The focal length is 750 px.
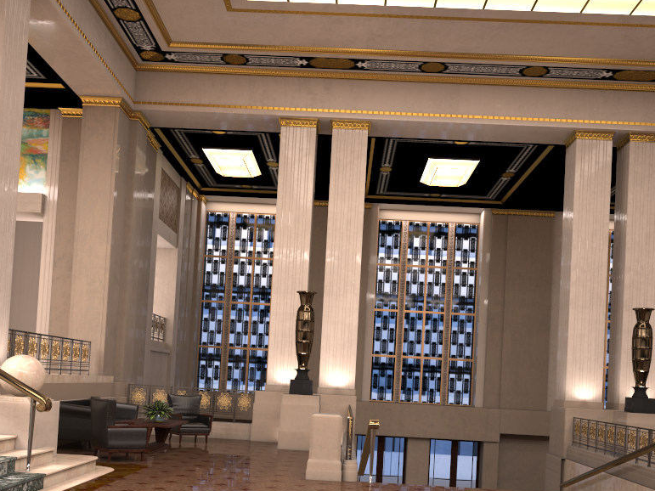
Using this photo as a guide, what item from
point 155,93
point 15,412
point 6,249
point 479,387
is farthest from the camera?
point 479,387

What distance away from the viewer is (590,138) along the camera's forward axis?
15.1 meters

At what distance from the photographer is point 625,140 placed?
1528 cm

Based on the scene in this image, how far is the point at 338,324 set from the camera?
14.5 metres

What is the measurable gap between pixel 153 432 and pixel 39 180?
18.2 feet

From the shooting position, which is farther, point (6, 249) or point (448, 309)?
point (448, 309)

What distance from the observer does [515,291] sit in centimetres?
2127

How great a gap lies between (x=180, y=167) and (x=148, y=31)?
578 cm

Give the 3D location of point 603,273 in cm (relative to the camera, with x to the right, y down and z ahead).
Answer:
(534, 56, 1460)

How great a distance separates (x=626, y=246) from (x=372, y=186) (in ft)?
25.1

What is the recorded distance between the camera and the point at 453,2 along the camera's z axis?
12546mm

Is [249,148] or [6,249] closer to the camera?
[6,249]

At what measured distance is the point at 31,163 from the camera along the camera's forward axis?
50.2 ft

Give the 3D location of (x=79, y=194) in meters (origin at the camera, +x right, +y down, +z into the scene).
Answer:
(-4.68, -0.93, 14.38)

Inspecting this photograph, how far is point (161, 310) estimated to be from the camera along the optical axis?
19454 millimetres

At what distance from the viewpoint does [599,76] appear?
14.8 m

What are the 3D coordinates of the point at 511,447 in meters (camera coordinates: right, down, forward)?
(5.24, 5.72, 20.79)

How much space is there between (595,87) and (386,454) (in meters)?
11.1

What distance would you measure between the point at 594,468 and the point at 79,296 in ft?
31.8

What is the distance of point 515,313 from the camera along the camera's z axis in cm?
2117

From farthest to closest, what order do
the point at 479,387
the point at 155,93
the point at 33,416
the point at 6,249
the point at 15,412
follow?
the point at 479,387, the point at 155,93, the point at 6,249, the point at 15,412, the point at 33,416

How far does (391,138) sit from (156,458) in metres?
8.68

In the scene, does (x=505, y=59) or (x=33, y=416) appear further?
(x=505, y=59)
